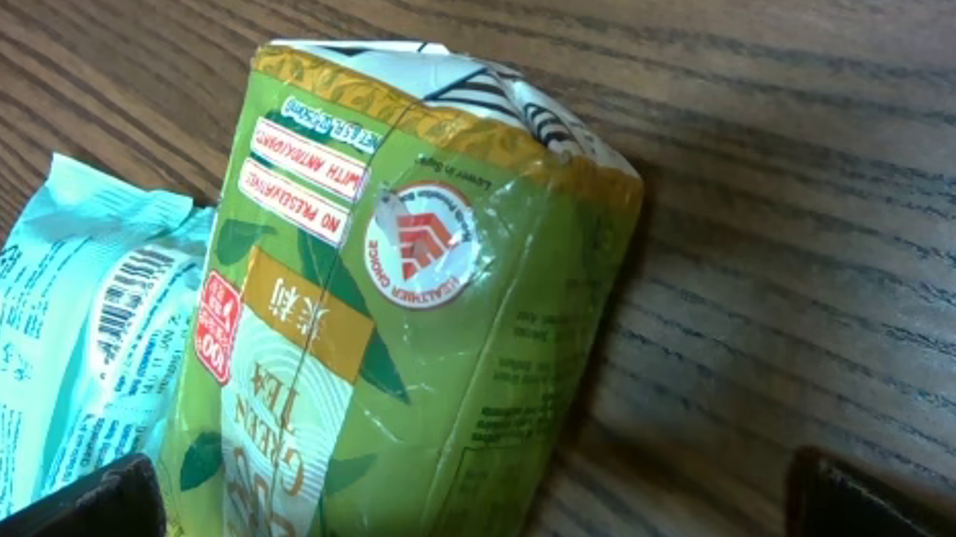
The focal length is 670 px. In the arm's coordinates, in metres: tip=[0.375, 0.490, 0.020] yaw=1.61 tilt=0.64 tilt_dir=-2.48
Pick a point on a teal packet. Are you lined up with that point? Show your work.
Teal packet: at (54, 357)
Where the gripper would land if lowered vertically: (476, 495)
Error right in the image ≈ -0.090 m
Error up in the image ≈ 0.017 m
Image right, in the arm's axes = (cos(yaw), sin(yaw)) = (cos(1.61), sin(1.61)) = (-0.039, 0.999)
Image up, in the arm's axes = (-sin(yaw), cos(yaw)) = (-0.999, -0.039)
Move = error right × image right + error up × image up = -0.090 × (-0.039, 0.999) + 0.017 × (-0.999, -0.039) = (-0.013, -0.091) m
Target = tip + move = (0.375, 0.490) + (-0.013, -0.091) = (0.362, 0.399) m
Length of the move = √((-0.013)² + (-0.091)²) = 0.092 m
Lined up (within 0.02 m)? 0.092 ≥ 0.02, so no
